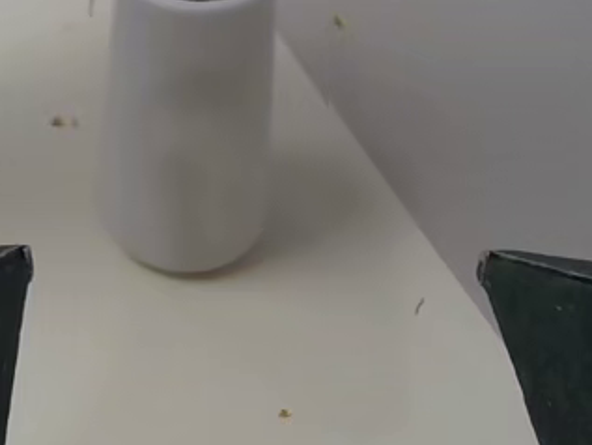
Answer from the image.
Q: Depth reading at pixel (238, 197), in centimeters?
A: 30.9
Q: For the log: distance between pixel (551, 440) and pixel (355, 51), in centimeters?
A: 41.3
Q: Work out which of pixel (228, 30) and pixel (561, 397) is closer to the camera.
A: pixel (561, 397)
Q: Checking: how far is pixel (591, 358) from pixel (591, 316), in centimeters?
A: 0.4
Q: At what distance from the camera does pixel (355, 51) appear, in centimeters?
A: 48.0
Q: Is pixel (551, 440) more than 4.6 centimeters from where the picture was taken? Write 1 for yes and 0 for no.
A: 1
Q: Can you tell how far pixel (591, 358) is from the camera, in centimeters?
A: 8.3
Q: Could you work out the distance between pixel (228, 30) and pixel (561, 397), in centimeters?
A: 18.9
